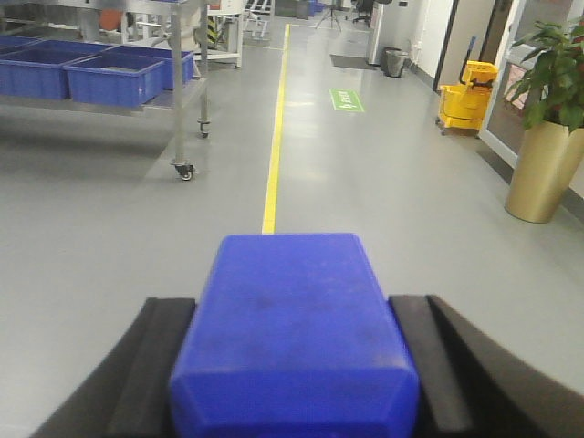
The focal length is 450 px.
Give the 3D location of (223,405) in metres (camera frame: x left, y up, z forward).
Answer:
(0.012, -0.035, 0.080)

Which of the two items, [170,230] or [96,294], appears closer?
[96,294]

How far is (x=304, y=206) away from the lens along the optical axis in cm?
234.9

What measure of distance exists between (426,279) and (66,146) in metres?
2.17

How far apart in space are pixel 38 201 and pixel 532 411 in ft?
7.75

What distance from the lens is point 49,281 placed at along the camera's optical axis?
163.4 centimetres

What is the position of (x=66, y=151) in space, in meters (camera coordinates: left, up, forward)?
(1.303, 0.307, 2.627)

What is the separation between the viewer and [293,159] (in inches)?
113.91

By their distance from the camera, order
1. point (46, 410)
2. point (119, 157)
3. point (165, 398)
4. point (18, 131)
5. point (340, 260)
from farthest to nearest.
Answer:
point (18, 131)
point (119, 157)
point (46, 410)
point (340, 260)
point (165, 398)

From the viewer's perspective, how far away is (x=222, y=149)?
2872 millimetres

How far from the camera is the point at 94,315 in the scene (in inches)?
59.70

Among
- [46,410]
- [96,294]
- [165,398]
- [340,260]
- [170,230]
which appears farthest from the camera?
[170,230]

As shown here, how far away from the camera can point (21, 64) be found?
218.9cm

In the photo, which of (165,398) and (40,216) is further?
(40,216)

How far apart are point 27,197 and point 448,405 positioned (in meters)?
2.40

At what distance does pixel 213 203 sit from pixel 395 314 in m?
2.17

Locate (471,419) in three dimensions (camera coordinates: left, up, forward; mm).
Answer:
(-31, -37, 79)

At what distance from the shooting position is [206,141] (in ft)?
9.64

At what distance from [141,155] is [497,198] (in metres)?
2.03

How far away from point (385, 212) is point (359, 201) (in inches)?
6.71

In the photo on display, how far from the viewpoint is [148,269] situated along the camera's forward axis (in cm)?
173.1

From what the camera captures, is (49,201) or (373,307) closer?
(373,307)

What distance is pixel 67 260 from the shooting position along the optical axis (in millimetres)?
1732
